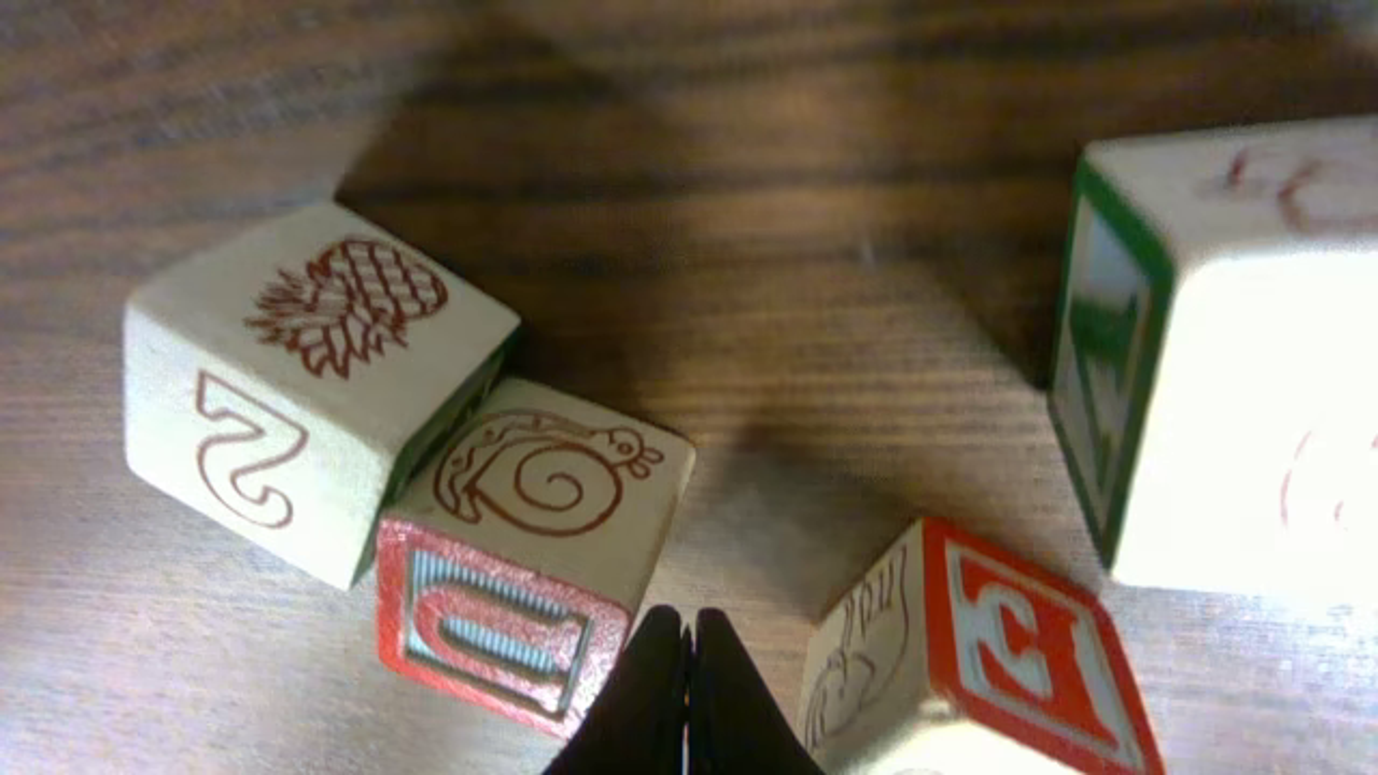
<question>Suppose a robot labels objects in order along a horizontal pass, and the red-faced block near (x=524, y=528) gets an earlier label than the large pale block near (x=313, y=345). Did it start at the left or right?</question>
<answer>Right.</answer>
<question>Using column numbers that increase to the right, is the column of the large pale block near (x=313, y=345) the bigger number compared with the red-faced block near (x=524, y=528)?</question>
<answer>No.</answer>
